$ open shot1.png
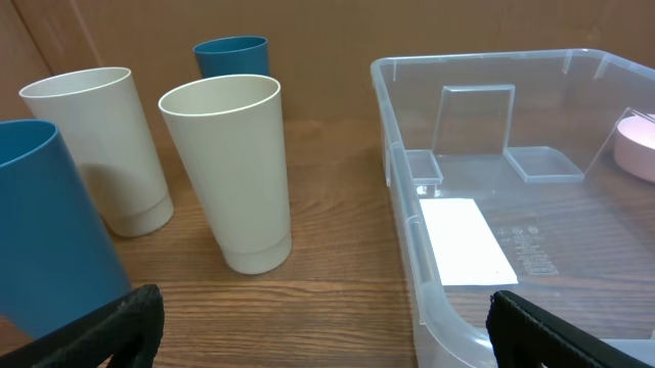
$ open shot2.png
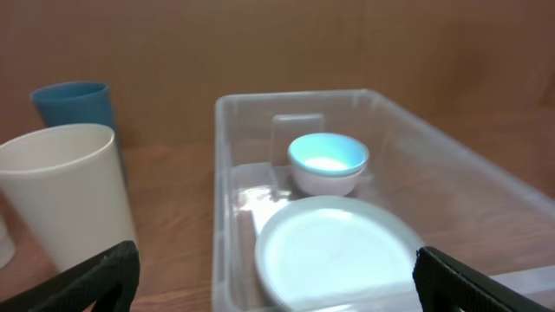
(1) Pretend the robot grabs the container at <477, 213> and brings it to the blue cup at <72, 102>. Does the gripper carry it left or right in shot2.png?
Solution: left
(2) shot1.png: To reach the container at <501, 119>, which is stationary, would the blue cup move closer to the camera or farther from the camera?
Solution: farther
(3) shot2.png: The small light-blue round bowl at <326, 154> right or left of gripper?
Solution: right
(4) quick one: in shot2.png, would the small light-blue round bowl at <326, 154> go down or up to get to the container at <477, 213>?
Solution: down
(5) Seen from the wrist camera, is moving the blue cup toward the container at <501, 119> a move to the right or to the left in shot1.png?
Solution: right
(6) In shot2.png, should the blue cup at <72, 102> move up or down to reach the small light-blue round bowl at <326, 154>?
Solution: down
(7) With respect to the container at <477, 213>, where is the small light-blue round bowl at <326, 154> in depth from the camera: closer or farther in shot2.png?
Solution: farther
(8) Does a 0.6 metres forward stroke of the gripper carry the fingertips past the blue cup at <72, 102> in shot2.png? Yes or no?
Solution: Yes.
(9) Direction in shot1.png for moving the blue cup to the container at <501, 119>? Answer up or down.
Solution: up
